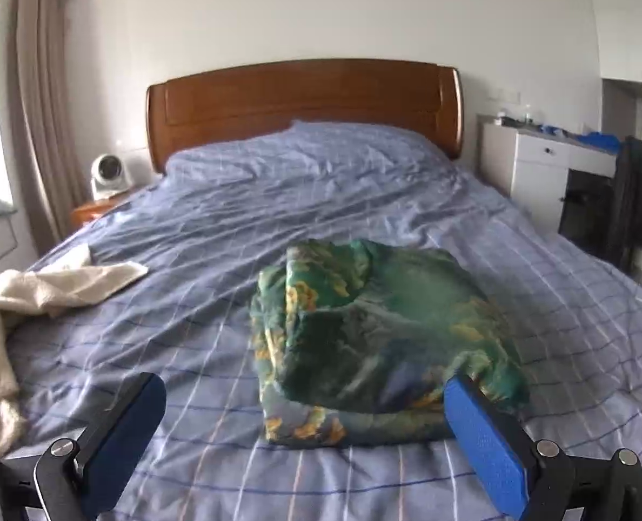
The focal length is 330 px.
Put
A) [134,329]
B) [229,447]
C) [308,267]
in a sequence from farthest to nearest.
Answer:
1. [134,329]
2. [308,267]
3. [229,447]

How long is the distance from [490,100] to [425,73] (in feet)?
1.680

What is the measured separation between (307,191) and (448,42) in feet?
4.696

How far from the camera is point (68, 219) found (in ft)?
5.471

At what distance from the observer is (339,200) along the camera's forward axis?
1.042 metres

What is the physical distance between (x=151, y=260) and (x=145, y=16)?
72.35 inches

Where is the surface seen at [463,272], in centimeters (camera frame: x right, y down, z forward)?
(17.9, 1.4, 39.2)

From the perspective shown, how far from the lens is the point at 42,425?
0.841 ft

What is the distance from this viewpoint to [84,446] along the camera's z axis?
0.186 ft

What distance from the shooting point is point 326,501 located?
0.712 ft

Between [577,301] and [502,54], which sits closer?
[577,301]

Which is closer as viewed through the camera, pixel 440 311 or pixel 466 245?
pixel 440 311

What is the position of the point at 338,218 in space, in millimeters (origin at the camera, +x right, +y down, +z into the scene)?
(47, -113, 890)

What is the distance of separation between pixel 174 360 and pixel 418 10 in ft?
6.937

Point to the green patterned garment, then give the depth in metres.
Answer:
(381, 335), 0.254 metres

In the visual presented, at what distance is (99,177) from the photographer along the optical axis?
1.613 m

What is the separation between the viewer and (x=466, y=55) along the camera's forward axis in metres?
1.620

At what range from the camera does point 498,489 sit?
61mm
